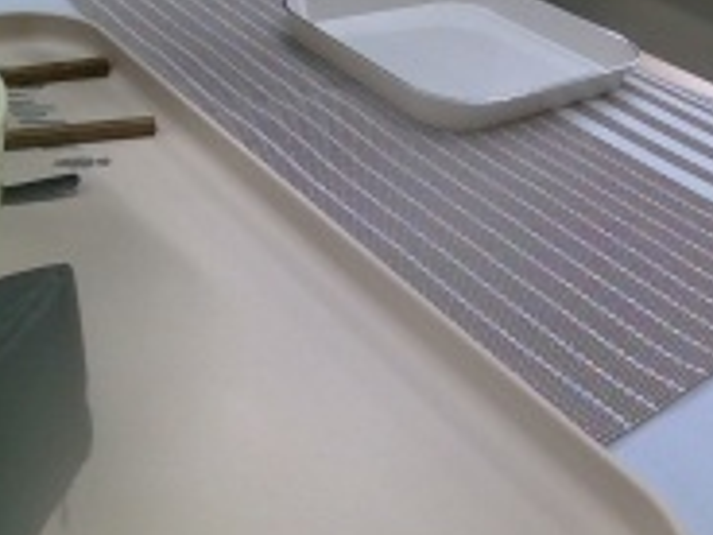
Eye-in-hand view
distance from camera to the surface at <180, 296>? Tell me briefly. Its depth is about 0.260 metres.
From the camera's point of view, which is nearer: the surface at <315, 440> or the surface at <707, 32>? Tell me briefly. It's the surface at <315, 440>.
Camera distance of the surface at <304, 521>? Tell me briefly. Around 0.199 metres.
